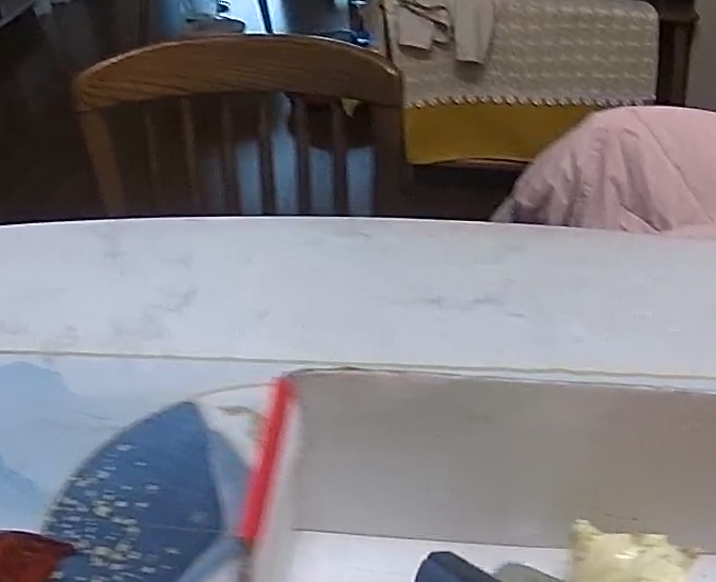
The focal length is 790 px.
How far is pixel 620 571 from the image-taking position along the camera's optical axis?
1.097 ft

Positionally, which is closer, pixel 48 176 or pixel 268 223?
pixel 268 223

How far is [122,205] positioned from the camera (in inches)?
43.42

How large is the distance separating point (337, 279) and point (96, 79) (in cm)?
58.1

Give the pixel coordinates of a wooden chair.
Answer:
(237, 127)

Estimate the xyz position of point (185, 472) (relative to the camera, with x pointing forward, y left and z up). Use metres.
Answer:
(0.442, 0.098, -0.104)

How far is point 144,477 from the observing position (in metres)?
0.44

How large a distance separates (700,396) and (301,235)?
38.5 centimetres

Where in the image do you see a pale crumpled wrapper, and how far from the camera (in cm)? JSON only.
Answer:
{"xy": [632, 576], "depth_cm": 32.8}

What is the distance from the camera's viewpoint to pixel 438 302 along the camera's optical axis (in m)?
0.58

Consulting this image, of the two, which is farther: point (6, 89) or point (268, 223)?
point (6, 89)

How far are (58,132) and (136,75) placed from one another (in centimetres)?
192.2

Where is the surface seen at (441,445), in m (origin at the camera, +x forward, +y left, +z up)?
(0.366, -0.040, -0.070)

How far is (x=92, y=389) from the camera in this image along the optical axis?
501mm

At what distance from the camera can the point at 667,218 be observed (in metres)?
0.79

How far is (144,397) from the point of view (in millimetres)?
494

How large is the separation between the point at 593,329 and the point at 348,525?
0.25 m

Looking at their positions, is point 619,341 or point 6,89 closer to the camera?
point 619,341

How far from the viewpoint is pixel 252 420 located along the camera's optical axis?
1.574 ft
